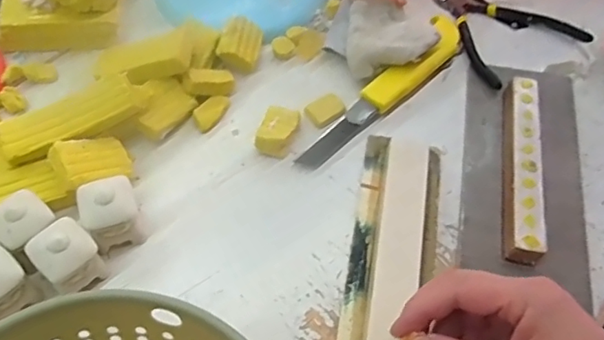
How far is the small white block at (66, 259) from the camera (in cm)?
39.6
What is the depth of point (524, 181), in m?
0.443
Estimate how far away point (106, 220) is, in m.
0.399
